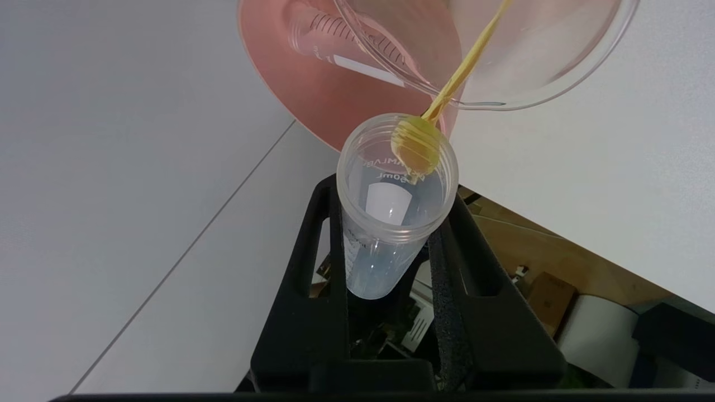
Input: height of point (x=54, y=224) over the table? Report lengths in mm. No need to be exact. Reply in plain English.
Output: It's 246 mm up.
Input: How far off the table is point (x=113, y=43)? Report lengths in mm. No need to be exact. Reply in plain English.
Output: Its height is 127 mm.
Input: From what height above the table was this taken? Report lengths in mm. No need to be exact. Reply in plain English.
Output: The camera is at 186 mm.
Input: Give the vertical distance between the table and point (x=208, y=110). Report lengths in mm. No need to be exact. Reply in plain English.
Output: It's 103 mm up.
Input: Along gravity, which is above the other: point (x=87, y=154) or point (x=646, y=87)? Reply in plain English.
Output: Point (x=87, y=154) is higher.
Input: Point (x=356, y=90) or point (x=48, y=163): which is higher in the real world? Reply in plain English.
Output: Point (x=48, y=163) is higher.
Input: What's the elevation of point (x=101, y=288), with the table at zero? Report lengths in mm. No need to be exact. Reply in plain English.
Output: It's 283 mm up.
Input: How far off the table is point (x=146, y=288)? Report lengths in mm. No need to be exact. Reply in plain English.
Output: It's 271 mm up.
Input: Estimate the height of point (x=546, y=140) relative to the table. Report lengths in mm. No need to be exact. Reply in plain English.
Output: It's 0 mm up.
